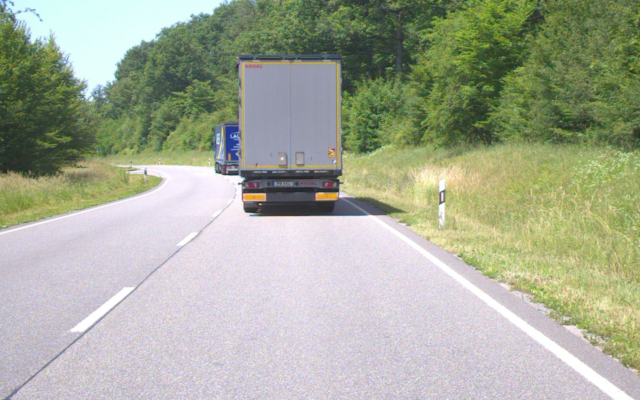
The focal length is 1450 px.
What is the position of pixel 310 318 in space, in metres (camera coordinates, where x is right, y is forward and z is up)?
(-0.09, 13.47, -1.09)

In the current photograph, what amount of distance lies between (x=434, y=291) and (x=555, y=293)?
138cm

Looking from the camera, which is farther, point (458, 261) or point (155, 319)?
point (458, 261)

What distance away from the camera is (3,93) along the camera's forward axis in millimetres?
69408

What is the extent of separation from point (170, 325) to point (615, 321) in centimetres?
403

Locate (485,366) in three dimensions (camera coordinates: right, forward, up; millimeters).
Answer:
(1197, 10510, -1202)

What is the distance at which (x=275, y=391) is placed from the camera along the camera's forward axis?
9.29 meters

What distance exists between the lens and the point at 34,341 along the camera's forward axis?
11.7 meters

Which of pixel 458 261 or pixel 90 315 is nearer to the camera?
pixel 90 315

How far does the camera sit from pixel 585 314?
45.3ft

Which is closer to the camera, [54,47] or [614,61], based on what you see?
[614,61]

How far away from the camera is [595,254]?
21.6 meters

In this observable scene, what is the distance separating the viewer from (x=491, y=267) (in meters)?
19.4

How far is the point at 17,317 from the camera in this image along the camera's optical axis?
13.4 m

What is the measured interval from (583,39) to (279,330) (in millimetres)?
34233

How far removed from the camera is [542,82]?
5445cm

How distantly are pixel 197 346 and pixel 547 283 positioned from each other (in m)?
6.82

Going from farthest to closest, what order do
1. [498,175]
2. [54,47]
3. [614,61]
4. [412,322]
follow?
1. [54,47]
2. [498,175]
3. [614,61]
4. [412,322]

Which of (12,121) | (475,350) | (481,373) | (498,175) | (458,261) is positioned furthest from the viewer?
(12,121)

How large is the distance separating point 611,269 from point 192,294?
6843mm

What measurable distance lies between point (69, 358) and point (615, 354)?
13.7 ft

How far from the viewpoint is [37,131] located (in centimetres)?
7492

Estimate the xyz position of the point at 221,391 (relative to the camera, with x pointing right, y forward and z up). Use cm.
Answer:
(-63, 929, -122)
